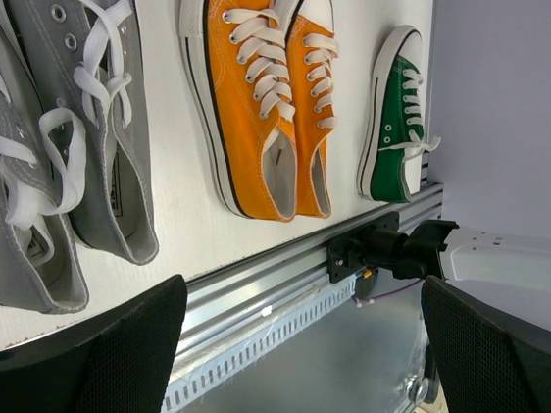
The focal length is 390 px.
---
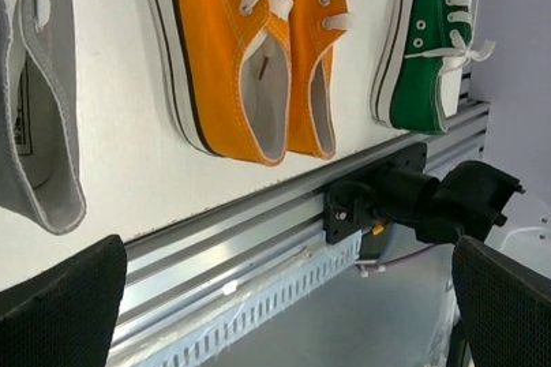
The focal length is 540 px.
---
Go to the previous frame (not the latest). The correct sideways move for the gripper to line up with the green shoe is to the right.
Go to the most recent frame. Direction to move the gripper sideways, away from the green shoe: left.
